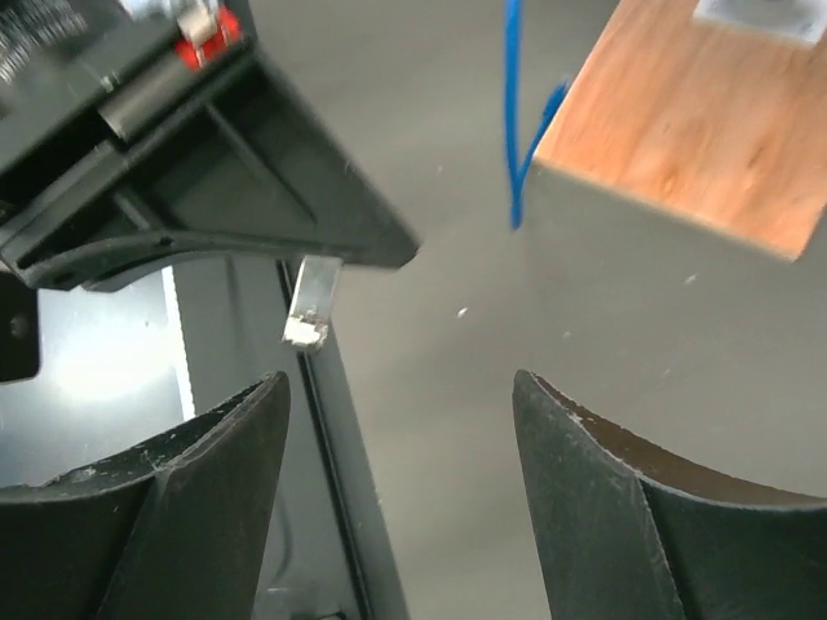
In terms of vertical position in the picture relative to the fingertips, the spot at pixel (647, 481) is further down.
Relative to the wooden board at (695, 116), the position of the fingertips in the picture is lower.
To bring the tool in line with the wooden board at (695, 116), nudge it right.
